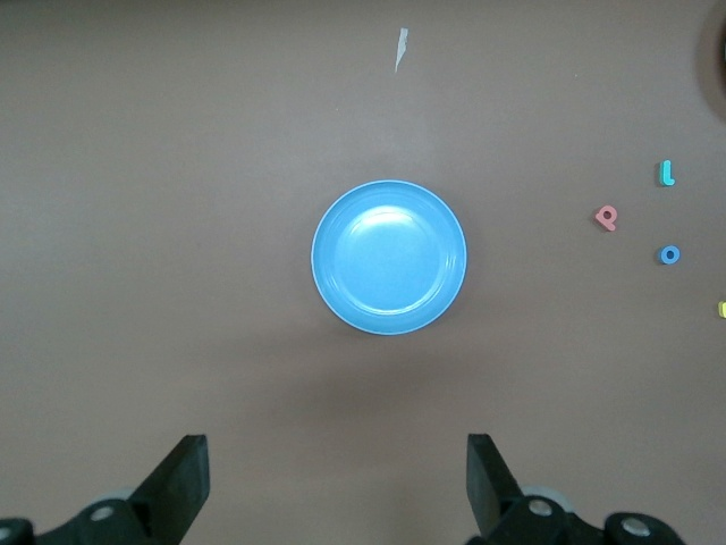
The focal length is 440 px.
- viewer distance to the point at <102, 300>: 58.6 centimetres
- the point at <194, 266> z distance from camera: 58.2 centimetres
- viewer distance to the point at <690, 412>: 61.7 centimetres
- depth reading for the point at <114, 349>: 59.5 centimetres
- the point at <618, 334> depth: 60.2 centimetres
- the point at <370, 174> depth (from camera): 57.0 centimetres
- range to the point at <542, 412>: 61.3 centimetres
